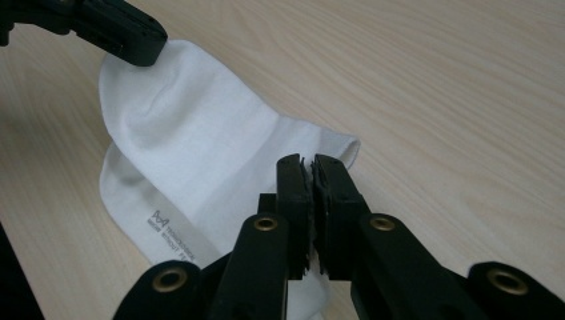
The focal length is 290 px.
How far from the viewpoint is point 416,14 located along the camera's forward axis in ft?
0.88

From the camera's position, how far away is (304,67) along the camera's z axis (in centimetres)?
24.8

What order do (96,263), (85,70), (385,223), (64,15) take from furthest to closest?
(85,70)
(96,263)
(64,15)
(385,223)

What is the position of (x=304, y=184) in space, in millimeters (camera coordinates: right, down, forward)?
(7, 8, 87)

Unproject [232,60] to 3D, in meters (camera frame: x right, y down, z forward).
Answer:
(-0.044, -0.088, 0.257)

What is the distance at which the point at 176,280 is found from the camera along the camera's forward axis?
0.188ft

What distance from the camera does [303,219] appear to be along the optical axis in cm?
7.8

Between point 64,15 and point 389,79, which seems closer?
point 64,15

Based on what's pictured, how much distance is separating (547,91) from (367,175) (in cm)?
16.1

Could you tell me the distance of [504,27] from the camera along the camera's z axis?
10.02 inches

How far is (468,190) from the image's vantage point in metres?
0.19

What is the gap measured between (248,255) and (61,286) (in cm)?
19.1

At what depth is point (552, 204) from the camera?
0.19 metres

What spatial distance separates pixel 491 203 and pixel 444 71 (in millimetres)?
113

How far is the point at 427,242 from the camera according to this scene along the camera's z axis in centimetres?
18.1

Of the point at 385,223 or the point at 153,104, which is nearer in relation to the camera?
the point at 385,223

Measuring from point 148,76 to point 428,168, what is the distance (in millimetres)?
193
